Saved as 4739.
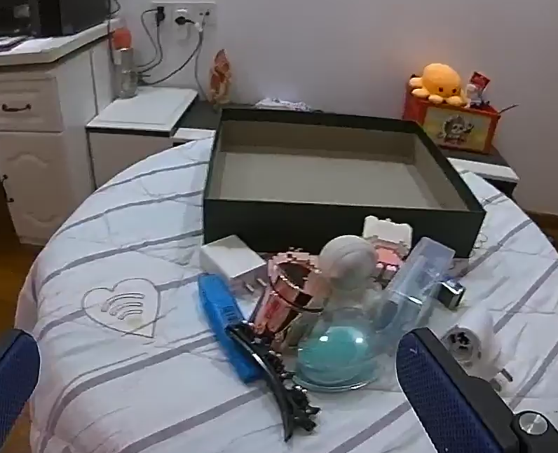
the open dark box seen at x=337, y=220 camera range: 39.0 cm.
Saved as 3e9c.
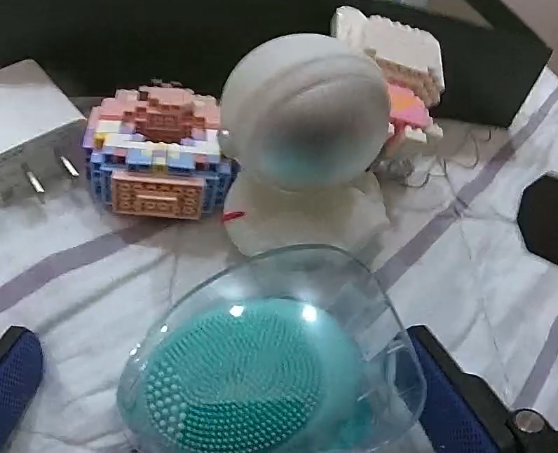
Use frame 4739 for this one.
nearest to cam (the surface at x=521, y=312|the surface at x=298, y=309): The surface at x=298, y=309.
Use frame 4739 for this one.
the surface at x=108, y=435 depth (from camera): 24.1 cm.
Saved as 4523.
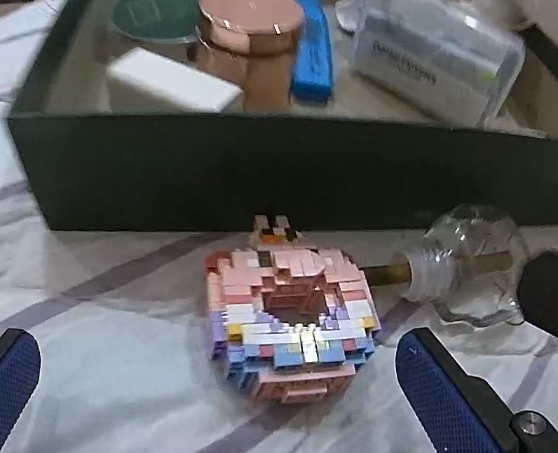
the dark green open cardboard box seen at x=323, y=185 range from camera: 14.4 cm.
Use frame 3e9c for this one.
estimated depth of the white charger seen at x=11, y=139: 11.9 cm.
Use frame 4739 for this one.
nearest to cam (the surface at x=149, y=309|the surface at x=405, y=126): The surface at x=149, y=309.
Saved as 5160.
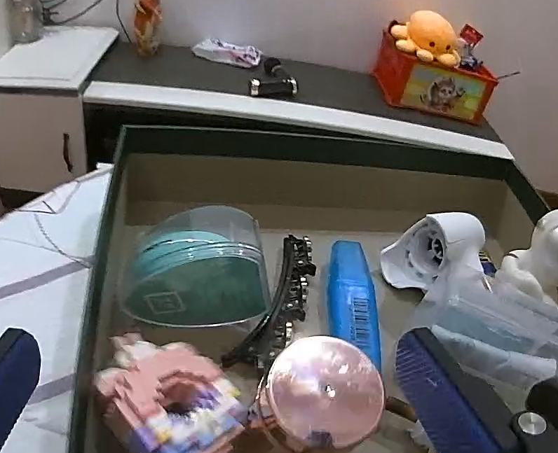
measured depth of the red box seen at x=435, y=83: 110.6 cm.
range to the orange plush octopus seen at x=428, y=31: 101.9 cm.
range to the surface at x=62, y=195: 25.1 cm.
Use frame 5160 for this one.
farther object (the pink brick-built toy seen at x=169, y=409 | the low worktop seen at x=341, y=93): The low worktop.
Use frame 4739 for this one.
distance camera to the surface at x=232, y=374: 29.1 cm.
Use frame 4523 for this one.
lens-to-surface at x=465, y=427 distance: 7.7 cm.
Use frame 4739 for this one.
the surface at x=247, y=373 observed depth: 28.6 cm.
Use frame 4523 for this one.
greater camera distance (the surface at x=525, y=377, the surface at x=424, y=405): The surface at x=525, y=377.
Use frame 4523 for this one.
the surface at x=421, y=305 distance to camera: 15.4 cm.
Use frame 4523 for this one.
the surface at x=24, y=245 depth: 13.7 cm.
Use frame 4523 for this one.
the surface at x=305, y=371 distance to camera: 11.3 cm.
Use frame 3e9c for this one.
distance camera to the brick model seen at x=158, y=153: 12.8 cm.
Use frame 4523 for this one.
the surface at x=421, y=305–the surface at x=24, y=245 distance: 14.8 cm.
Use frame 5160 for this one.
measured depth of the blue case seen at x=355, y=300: 21.9 cm.
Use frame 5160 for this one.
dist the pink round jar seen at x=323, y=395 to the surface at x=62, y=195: 20.5 cm.
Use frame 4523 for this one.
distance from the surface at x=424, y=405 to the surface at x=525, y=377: 7.4 cm.
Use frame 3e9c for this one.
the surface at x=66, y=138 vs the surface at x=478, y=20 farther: The surface at x=478, y=20.
